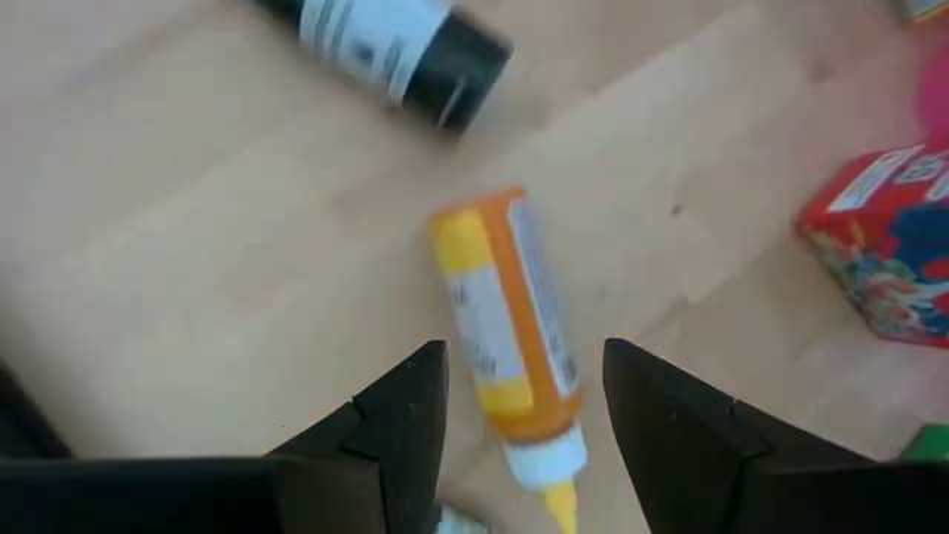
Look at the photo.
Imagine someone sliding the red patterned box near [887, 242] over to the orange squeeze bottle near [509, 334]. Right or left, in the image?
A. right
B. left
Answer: B
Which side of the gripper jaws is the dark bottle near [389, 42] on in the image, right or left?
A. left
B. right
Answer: A
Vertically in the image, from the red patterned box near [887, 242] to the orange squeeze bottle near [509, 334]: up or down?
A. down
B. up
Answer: A
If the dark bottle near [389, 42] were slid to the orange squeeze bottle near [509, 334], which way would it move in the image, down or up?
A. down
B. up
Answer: A
